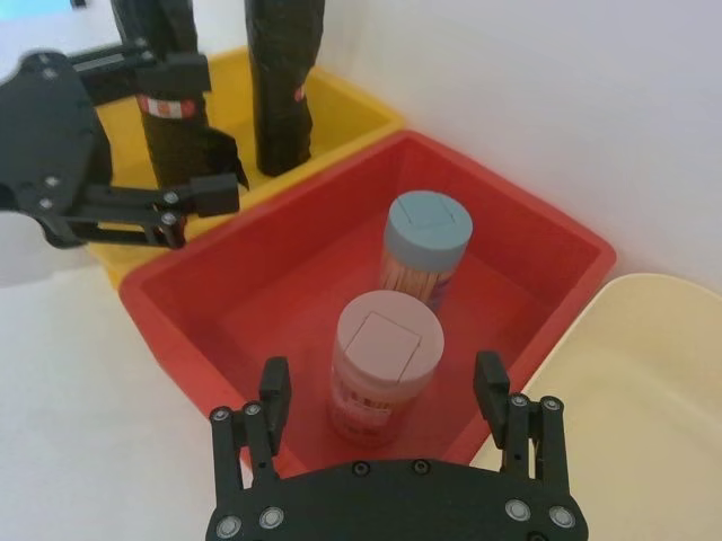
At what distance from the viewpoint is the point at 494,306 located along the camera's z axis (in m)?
0.31

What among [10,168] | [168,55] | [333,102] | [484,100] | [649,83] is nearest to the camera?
[10,168]

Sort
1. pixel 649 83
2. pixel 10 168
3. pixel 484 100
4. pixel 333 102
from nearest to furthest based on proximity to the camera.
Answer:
pixel 10 168 → pixel 649 83 → pixel 484 100 → pixel 333 102

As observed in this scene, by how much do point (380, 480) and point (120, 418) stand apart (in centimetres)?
19.3

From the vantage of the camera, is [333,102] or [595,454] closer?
[595,454]

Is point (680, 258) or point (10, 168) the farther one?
point (680, 258)

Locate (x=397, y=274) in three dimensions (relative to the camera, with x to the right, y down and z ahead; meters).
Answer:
(0.020, 0.002, 0.257)

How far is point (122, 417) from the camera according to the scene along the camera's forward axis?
240 mm

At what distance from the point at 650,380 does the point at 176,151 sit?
0.34 metres

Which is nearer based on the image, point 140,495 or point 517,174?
point 140,495

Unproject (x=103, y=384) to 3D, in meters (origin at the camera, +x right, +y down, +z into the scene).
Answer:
(-0.147, 0.065, 0.249)

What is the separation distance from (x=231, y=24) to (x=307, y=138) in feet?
0.64

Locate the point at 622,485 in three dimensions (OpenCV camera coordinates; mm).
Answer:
(144, 119, 243)

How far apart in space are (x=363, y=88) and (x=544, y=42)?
0.491 ft

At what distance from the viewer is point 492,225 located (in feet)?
1.03

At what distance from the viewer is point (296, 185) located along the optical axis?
272mm

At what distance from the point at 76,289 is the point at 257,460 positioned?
0.22m

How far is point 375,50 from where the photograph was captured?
346 mm

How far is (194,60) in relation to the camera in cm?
20.7

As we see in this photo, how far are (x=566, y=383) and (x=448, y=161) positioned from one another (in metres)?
0.17

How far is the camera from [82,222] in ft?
0.55

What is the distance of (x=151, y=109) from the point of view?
27.3 cm

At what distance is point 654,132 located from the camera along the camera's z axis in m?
0.25
